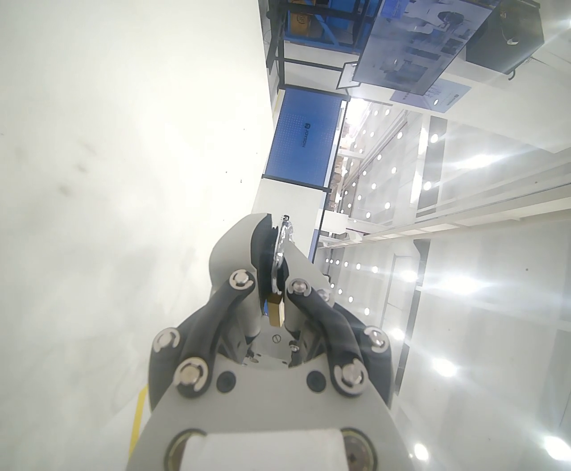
Compute the depth of the surface at <48, 122> in camera coordinates. (Unit: millimeters) Digits only.
101
What is the distance between the camera and the surface at <420, 146>? (Unit: millimeters) Digits only.
5304
which is deeper the surface at <438, 125> or the surface at <134, 289>
surface at <438, 125>
Work out how far the surface at <157, 129> is from the camera's viewpoint. (Unit: millimeters) Digits only.
184
The surface at <88, 253> — depth? (Unit: millimeters) Digits only.
148
how far away is the surface at <470, 299> from the camera in this shot
(Unit: millimeters) Digits only.
4171
Based on this photo, what's the distance between the surface at <470, 299> and the surface at <157, 129>? (Unit: millimeters) Digits only.
5894
